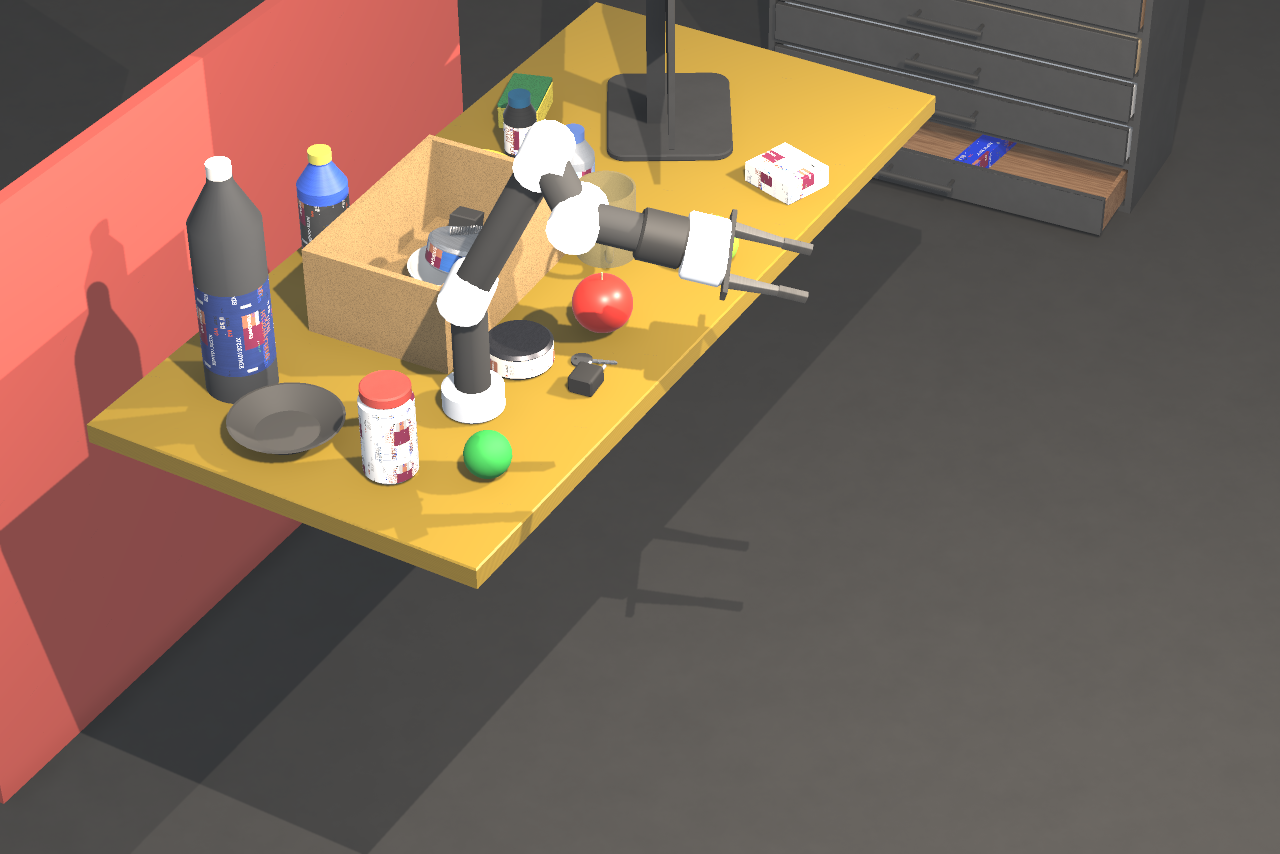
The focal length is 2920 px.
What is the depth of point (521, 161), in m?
3.22
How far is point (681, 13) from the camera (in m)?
5.75
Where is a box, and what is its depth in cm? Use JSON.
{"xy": [786, 173], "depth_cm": 383.3}
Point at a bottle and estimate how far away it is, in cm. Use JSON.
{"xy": [231, 287], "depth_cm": 338.7}
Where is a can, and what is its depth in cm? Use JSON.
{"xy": [520, 349], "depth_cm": 351.2}
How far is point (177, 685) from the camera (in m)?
4.19
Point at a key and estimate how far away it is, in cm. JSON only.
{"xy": [588, 358], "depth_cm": 355.0}
